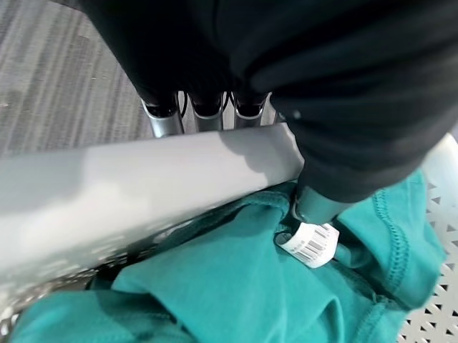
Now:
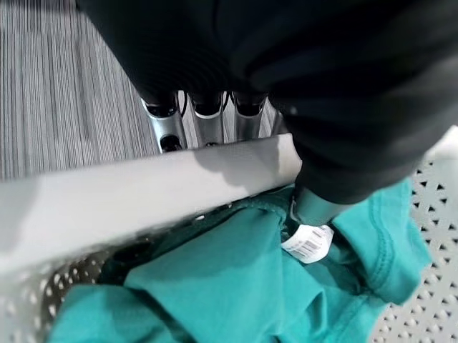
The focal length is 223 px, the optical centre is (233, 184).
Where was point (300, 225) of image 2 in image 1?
moved
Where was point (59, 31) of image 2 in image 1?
hidden
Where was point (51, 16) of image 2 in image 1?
hidden
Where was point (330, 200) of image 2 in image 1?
on the gripper
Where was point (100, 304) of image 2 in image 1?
moved
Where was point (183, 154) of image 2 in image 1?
moved
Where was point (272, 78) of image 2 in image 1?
on the gripper
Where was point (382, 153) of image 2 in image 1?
on the gripper
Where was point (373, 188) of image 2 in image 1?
on the gripper
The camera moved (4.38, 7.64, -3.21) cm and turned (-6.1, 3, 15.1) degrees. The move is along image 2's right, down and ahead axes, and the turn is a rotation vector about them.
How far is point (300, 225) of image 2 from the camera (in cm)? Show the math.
Match in image 1: it moved, so can't triangulate
Estimated depth: about 11.5 cm
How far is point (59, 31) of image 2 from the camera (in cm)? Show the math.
Match in image 1: hidden, so can't triangulate
Estimated depth: about 60.3 cm
